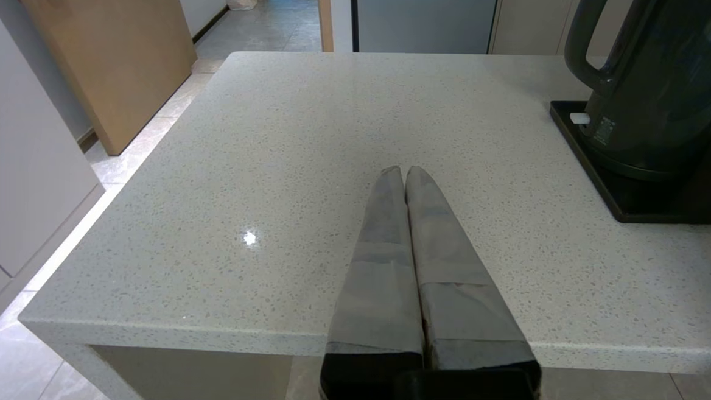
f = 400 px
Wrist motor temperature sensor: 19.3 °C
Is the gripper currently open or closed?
The gripper is closed.
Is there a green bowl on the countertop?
No, there is no green bowl on the countertop.
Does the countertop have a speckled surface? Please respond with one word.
Yes
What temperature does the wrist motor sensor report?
19.3 °C
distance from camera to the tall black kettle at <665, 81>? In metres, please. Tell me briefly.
Along the camera's viewing axis, the tall black kettle at <665, 81> is 0.392 m out.
